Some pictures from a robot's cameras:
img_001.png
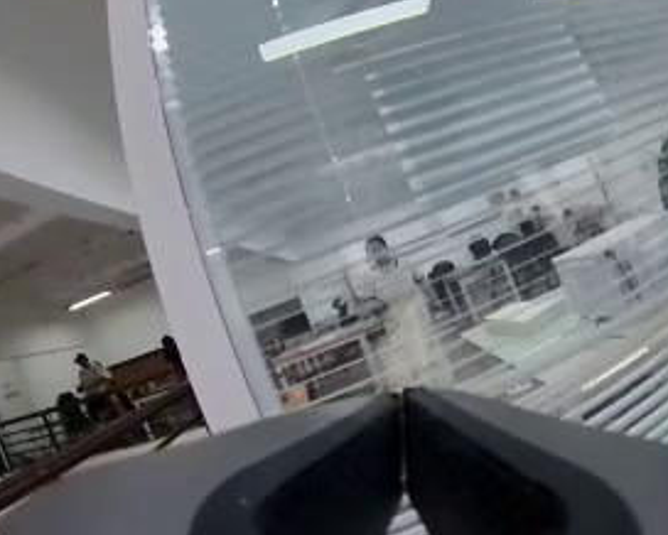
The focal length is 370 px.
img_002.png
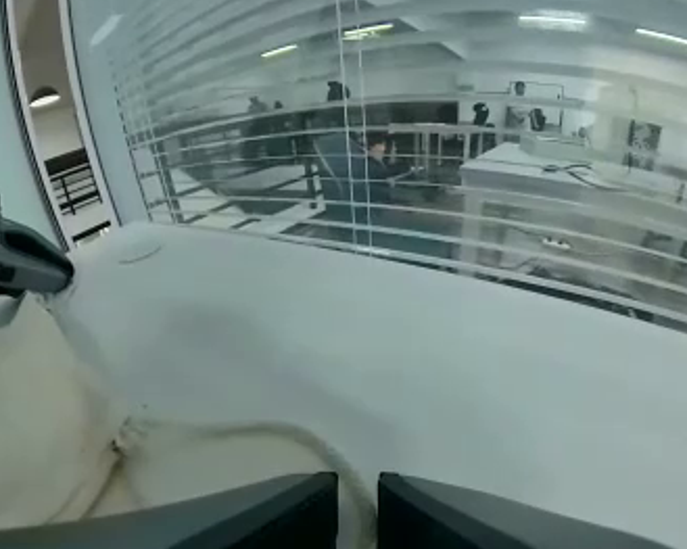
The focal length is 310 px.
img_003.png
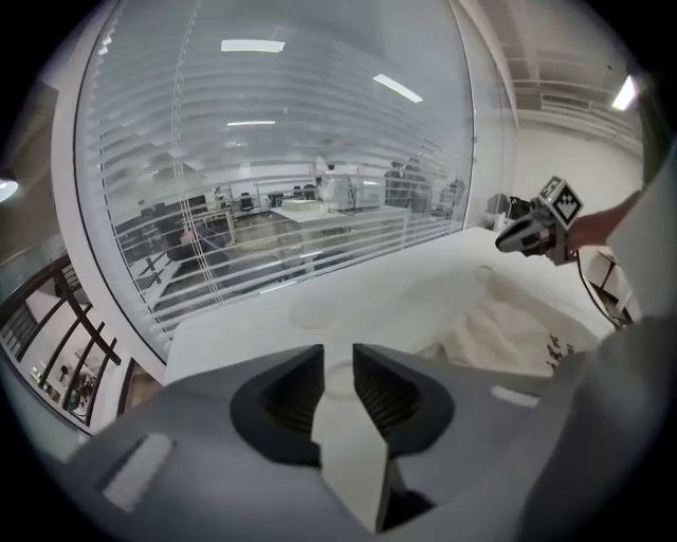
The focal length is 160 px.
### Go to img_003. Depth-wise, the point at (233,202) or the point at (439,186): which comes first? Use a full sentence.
Of the point at (233,202) and the point at (439,186), the lower depth value goes to the point at (233,202).

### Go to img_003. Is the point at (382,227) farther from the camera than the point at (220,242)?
Yep

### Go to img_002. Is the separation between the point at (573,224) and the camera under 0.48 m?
Yep

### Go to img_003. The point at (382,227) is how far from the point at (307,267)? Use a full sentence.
The actual distance between the point at (307,267) and the point at (382,227) is close to 0.195 m.

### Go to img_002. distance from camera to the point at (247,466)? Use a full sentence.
The depth of the point at (247,466) is 0.129 m.

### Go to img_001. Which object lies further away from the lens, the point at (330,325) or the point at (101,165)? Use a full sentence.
When the point at (330,325) and the point at (101,165) are compared by camera distance, the farther is the point at (101,165).

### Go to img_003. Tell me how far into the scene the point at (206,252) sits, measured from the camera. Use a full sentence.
The estimated depth of the point at (206,252) from the camera is 0.188 m.

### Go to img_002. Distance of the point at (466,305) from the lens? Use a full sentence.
In camera coordinates, the point at (466,305) has a depth of 0.219 m.

